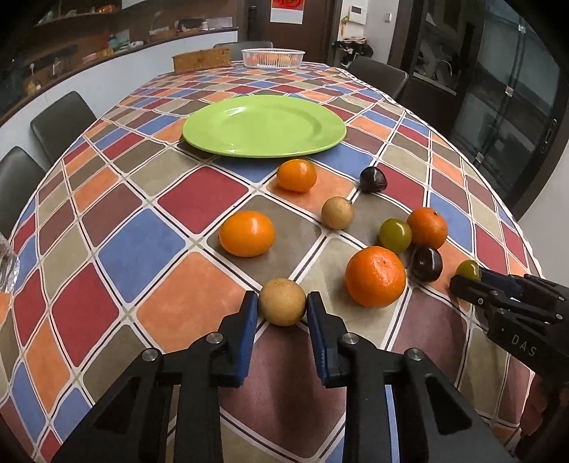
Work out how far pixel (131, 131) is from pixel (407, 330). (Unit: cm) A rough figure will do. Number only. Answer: 48
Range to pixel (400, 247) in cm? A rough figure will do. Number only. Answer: 15
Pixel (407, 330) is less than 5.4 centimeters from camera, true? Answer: No.
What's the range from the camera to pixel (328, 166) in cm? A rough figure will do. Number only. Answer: 23
